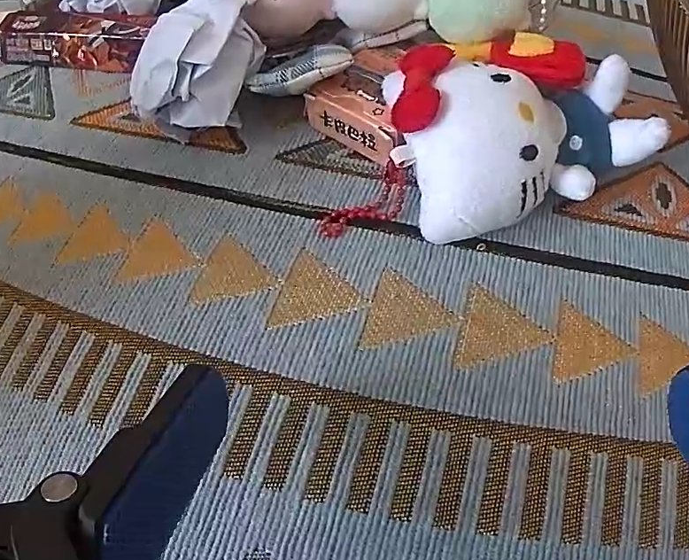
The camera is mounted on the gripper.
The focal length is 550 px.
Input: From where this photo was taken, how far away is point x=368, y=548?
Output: approx. 4.7 inches
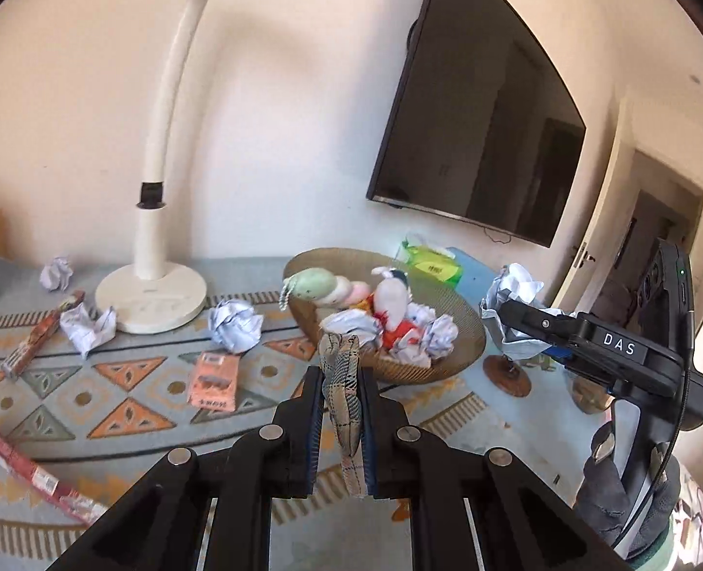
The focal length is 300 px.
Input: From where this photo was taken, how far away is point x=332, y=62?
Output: approx. 15.2 inches
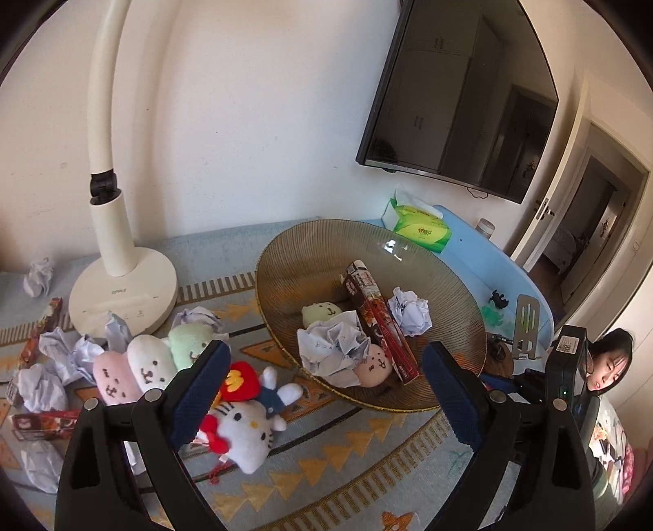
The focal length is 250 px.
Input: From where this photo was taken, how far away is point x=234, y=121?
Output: approx. 10.8 inches
